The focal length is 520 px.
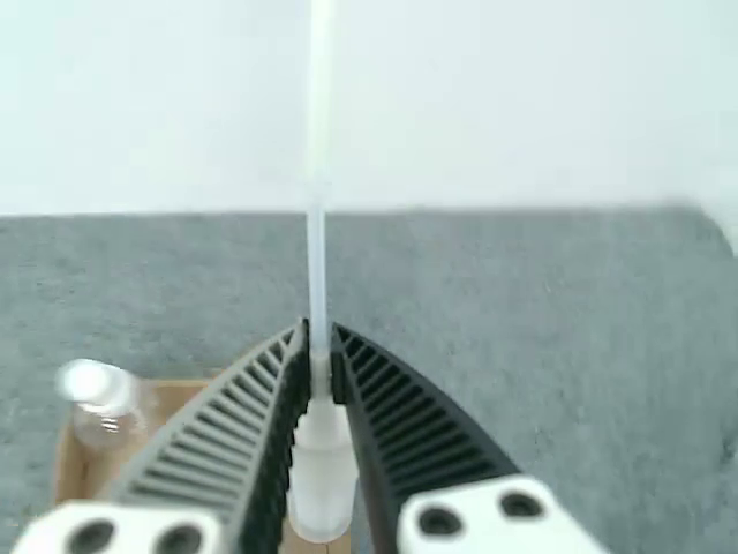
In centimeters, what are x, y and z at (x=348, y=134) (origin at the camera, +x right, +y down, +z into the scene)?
(-1.6, -12.0, 42.7)

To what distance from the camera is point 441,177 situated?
19.75 inches

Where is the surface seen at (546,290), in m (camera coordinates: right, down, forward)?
(0.185, 0.010, 0.541)

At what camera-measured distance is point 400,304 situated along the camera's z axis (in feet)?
1.572

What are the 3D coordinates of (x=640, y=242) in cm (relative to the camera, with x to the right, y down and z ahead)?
(32.9, -4.6, 63.2)

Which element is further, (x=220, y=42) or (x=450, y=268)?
(x=450, y=268)

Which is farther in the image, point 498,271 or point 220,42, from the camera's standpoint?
point 498,271

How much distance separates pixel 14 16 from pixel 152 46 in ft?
0.243

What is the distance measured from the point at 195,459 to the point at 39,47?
0.324 metres

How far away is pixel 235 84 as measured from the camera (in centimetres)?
36.4

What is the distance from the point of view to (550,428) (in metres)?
0.443

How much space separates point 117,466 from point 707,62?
1.911 feet

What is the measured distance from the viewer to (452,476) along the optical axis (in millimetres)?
87

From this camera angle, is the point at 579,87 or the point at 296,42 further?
the point at 579,87

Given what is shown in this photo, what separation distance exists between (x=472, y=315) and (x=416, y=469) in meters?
0.416

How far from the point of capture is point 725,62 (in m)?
0.478

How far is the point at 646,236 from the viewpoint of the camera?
2.110ft

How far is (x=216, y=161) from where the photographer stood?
413 mm

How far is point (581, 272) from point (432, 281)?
183 mm

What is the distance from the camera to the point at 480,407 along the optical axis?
0.437 m
